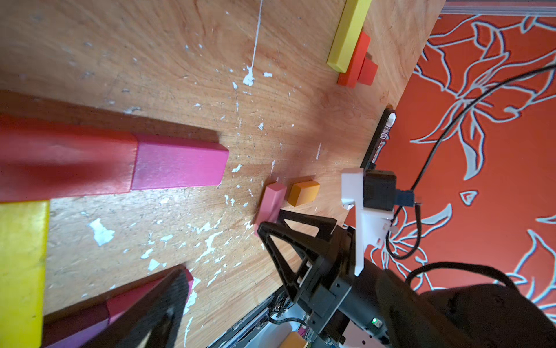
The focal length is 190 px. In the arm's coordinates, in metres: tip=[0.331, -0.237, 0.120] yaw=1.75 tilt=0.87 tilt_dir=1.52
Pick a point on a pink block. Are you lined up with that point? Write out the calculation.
Pink block: pixel (174, 162)
Spot straight below the gripper: (181, 184)
Gap right in the picture ≈ -0.003 m
Gap up in the picture ≈ 0.028 m
Picture right, in the arm's axes = (cos(yaw), sin(yaw)) = (cos(1.75), sin(1.75)) = (-0.178, 0.984)
Picture up, in the arm's axes = (-sin(yaw), cos(yaw)) = (-0.984, -0.178)
Move = gap right × picture right + gap up × picture up = -0.003 × (-0.178, 0.984) + 0.028 × (-0.984, -0.178) = (-0.027, -0.008) m
Goal = tip + move = (0.331, -0.237) + (-0.027, -0.008) = (0.304, -0.245) m
Distance to move = √((-0.027)² + (-0.008)²) = 0.028 m
Lined up (within 0.02 m)? 0.028 ≥ 0.02, so no
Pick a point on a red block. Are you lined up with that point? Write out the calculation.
Red block: pixel (58, 160)
Spot straight below the gripper: (181, 184)
Gap right in the picture ≈ -0.046 m
Gap up in the picture ≈ 0.051 m
Picture right, in the arm's axes = (cos(yaw), sin(yaw)) = (cos(1.75), sin(1.75)) = (-0.178, 0.984)
Picture up, in the arm's axes = (-sin(yaw), cos(yaw)) = (-0.984, -0.178)
Move = gap right × picture right + gap up × picture up = -0.046 × (-0.178, 0.984) + 0.051 × (-0.984, -0.178) = (-0.042, -0.054) m
Goal = tip + move = (0.331, -0.237) + (-0.042, -0.054) = (0.289, -0.291) m
Distance to move = √((-0.042)² + (-0.054)²) = 0.068 m
Lined up (within 0.02 m)? 0.068 ≥ 0.02, so no
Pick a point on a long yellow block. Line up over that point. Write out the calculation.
Long yellow block: pixel (346, 46)
Spot straight below the gripper: (181, 184)
Gap right in the picture ≈ 0.200 m
Gap up in the picture ≈ 0.070 m
Picture right, in the arm's axes = (cos(yaw), sin(yaw)) = (cos(1.75), sin(1.75)) = (-0.178, 0.984)
Picture up, in the arm's axes = (-sin(yaw), cos(yaw)) = (-0.984, -0.178)
Move = gap right × picture right + gap up × picture up = 0.200 × (-0.178, 0.984) + 0.070 × (-0.984, -0.178) = (-0.104, 0.184) m
Goal = tip + move = (0.331, -0.237) + (-0.104, 0.184) = (0.227, -0.053) m
Distance to move = √((-0.104)² + 0.184²) = 0.211 m
Lined up before the move (within 0.02 m)? 0.211 ≥ 0.02, so no
